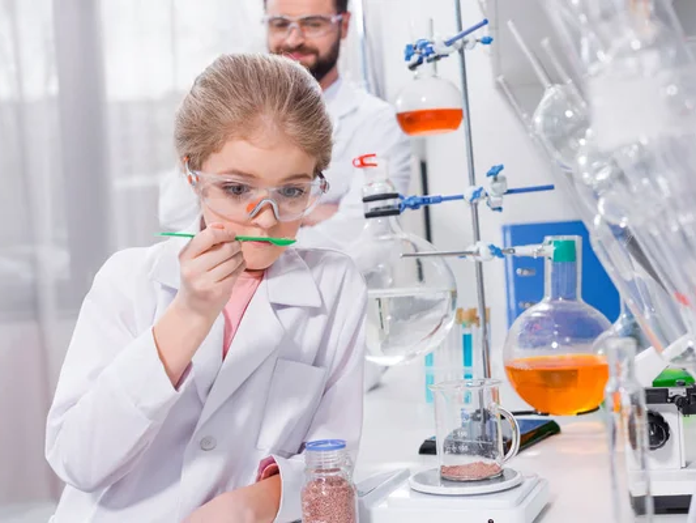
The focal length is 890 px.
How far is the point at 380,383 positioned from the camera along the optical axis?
8.01ft

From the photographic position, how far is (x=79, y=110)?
2.31 m

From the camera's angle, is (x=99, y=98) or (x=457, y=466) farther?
(x=99, y=98)

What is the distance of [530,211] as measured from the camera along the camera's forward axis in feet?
8.76

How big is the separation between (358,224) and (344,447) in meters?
1.37

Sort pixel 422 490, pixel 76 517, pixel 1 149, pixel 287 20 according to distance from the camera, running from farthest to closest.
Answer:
pixel 287 20 > pixel 1 149 > pixel 76 517 > pixel 422 490

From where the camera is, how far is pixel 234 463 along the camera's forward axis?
1237 millimetres

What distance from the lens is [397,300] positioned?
5.26ft

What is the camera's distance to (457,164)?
2.95 m

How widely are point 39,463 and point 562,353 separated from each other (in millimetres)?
1434

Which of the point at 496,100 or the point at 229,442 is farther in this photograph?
the point at 496,100

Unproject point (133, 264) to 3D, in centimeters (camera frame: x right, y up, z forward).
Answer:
(-32, 0, 134)

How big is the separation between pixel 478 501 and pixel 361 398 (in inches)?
13.6

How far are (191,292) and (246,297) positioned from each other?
25cm

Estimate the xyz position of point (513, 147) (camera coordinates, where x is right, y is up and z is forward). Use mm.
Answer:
(504, 347, 2710)

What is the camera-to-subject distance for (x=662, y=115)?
541 mm

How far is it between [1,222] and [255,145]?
1.19m

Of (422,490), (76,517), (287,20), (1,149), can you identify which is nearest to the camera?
(422,490)

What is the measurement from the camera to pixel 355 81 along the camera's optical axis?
348 cm

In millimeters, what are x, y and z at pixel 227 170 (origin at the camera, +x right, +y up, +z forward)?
(-160, 121, 1194)

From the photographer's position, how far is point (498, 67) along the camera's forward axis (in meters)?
2.11

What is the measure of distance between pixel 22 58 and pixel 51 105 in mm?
129

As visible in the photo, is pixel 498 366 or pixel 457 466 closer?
pixel 457 466
